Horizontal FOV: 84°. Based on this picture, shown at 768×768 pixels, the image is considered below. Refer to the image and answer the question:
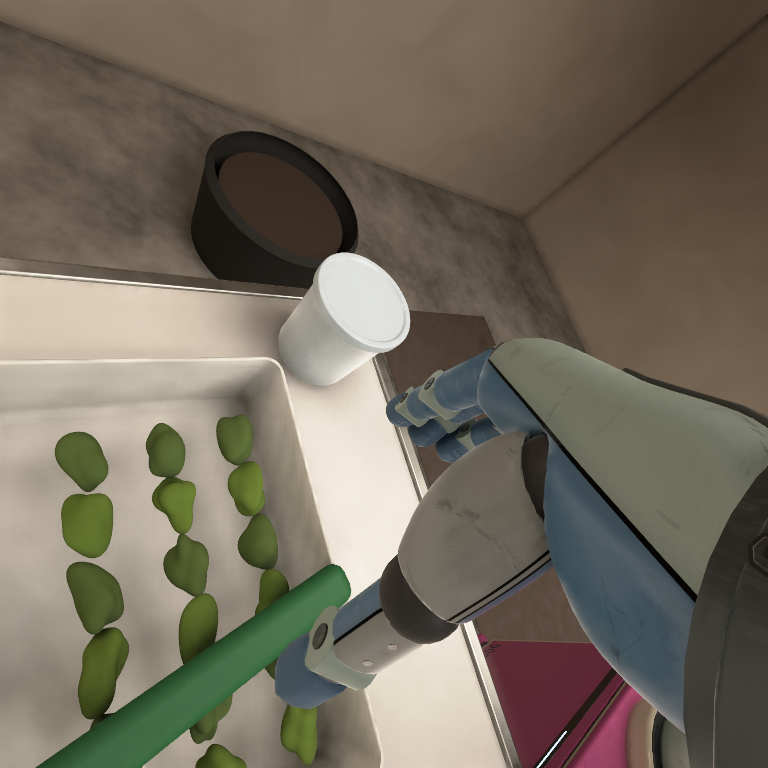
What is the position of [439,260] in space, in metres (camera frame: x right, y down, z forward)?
(0.277, -0.617, 2.114)

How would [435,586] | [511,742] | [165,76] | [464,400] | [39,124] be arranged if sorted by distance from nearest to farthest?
[435,586]
[464,400]
[511,742]
[39,124]
[165,76]

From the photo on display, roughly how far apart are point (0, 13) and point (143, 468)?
1.696m

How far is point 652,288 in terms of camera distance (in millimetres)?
2444

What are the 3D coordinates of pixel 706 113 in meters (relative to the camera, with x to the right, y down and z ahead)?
(1.689, -1.417, 2.215)

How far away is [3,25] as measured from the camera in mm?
1207

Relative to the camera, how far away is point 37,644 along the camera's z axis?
0.730 feet

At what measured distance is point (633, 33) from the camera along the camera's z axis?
1.893 m

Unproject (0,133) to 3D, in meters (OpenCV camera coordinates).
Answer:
(-0.977, -0.638, 1.077)

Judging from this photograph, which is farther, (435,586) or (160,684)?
(160,684)

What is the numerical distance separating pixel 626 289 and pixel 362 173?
5.599 ft

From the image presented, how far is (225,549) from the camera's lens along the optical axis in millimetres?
295

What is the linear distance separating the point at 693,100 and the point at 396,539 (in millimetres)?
2982

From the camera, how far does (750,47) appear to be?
81.63 inches

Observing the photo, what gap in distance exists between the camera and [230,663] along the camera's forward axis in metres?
0.199

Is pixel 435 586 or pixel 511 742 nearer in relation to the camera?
pixel 435 586

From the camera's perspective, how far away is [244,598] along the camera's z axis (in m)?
0.289

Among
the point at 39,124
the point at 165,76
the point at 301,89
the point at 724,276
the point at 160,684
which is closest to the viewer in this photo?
the point at 160,684

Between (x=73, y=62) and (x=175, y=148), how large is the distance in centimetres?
35.0

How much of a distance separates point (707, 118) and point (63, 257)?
9.677ft

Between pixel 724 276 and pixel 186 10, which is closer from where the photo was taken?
pixel 186 10

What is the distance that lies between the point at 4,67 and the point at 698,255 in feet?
9.692

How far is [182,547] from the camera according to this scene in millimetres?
231
